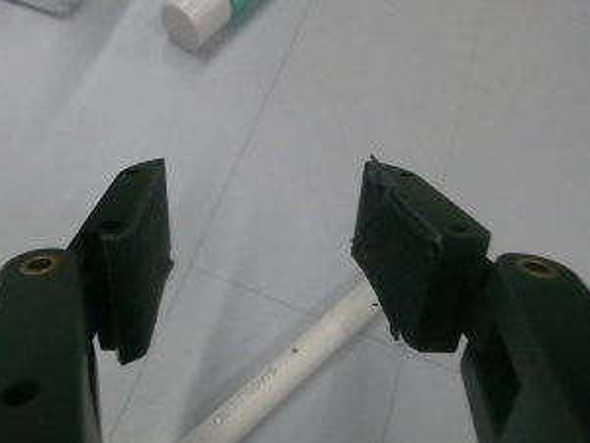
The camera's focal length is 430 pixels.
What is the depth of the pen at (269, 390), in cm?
15.8
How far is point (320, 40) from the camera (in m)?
0.224
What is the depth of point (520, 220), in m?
0.192
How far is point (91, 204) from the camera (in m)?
0.187
